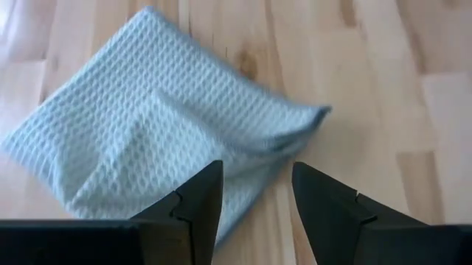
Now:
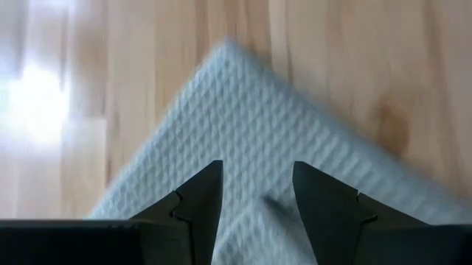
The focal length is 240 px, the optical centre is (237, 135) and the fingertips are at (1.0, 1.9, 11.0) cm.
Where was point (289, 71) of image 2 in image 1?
[189, 26]
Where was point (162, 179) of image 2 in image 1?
[90, 97]
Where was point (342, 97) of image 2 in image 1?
[220, 44]
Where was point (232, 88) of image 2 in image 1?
[148, 33]
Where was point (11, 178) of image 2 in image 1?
out of view
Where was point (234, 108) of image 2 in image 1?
[149, 46]
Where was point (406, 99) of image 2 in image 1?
[256, 47]
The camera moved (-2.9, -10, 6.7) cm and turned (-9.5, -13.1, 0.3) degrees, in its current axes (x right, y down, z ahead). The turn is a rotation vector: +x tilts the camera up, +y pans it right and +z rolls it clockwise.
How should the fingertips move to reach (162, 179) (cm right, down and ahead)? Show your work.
Same point in image 1: (90, 97)
Lens distortion: small
With the camera's turn undone = (90, 97) rotated by (9.5, 13.1, -0.3) degrees = (153, 61)
Shift in y = 61 − 179 = -118 px
Pixels from centre = 61 − 135 = -74 px
Depth = (focal length × move down − pixels from centre × move ahead) ÷ shift = (240 × (-10) − (-74) × 6.7) ÷ (-118) = (-2400 − (-495.8)) ÷ (-118) = -1904.2 ÷ (-118) = 16.1 cm
Right of the camera = (x − centre x) × depth ÷ focal length = (162 − 237) × 16.1 ÷ 240 = -5.0 cm
Down from the camera = (y − centre y) × depth ÷ focal length = (179 − 135) × 16.1 ÷ 240 = 3.0 cm
Offset = (right, down, depth) − fingertips = (-5.0, 3.0, 16.1) − (1.0, 1.9, 11.0) = (-6.0, 1.1, 5.1) cm
Between the fingers? no
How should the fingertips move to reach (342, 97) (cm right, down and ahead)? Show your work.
Same point in image 1: (220, 44)
Lens distortion: small
With the camera's turn undone = (220, 44) rotated by (9.5, 13.1, -0.3) degrees = (276, -6)
Shift in y = -6 − 97 = -103 px
Pixels from centre = -6 − 135 = -141 px
Depth = (focal length × move down − pixels from centre × move ahead) ÷ shift = (240 × (-10) − (-141) × 6.7) ÷ (-103) = (-2400 − (-944.7)) ÷ (-103) = -1455.3 ÷ (-103) = 14.1 cm
Right of the camera = (x − centre x) × depth ÷ focal length = (342 − 237) × 14.1 ÷ 240 = 6.2 cm
Down from the camera = (y − centre y) × depth ÷ focal length = (97 − 135) × 14.1 ÷ 240 = -2.2 cm
Offset = (right, down, depth) − fingertips = (6.2, -2.2, 14.1) − (1.0, 1.9, 11.0) = (5.2, -4.1, 3.1) cm
Between the fingers? no
